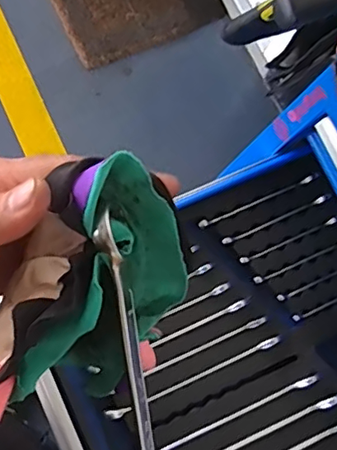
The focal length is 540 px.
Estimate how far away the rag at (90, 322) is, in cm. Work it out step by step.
Opposite edges: (122, 151), (22, 400)
Actual size parallel to the image plane ≈ 12.3 cm
Size in the image = √((122 − 22)² + (400 − 151)²) = 268 px
Distance = focal length × actual size / size in the image = 540 × 12.3 / 268 = 24.8 cm
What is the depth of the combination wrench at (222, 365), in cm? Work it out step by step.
Opposite edges: (107, 417), (280, 339)
Actual size parallel to the image plane ≈ 19.9 cm
Size in the image = √((280 − 107)² + (417 − 339)²) = 190 px
Distance = focal length × actual size / size in the image = 540 × 19.9 / 190 = 56.6 cm
